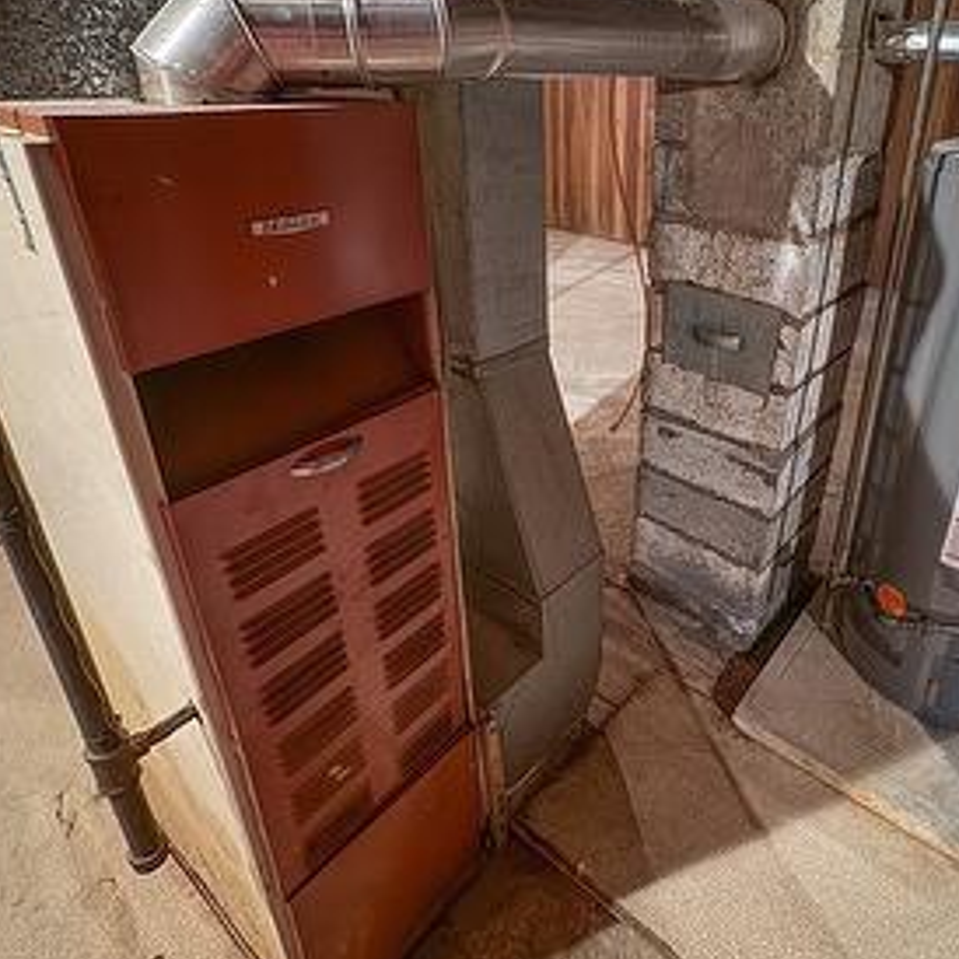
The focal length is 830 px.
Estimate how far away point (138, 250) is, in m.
0.809
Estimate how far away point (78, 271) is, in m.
0.787
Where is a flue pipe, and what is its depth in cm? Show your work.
Pixel: (435, 26)
Edges: (141, 33), (778, 26)
Size in the image = √((778 − 141)² + (33 − 26)²) = 637 px
True size ≈ 80.3 cm
Depth = focal length × true size ÷ size in the image = 830 × 80.3 ÷ 637 = 104.6 cm
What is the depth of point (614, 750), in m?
1.767
